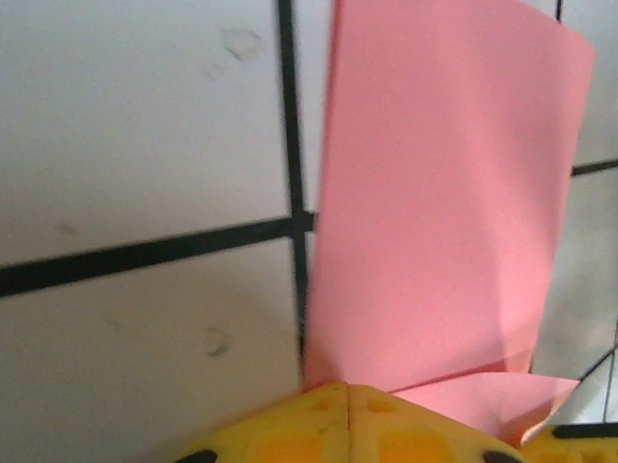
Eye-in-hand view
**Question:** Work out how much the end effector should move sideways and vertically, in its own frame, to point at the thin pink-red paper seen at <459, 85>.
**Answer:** Aligning the claw with the thin pink-red paper seen at <459, 85> in the gripper frame takes 28 millimetres right and 62 millimetres up.

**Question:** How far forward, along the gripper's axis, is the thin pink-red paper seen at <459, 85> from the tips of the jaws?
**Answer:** The gripper's remaining advance to be level with the thin pink-red paper seen at <459, 85> is 42 millimetres.

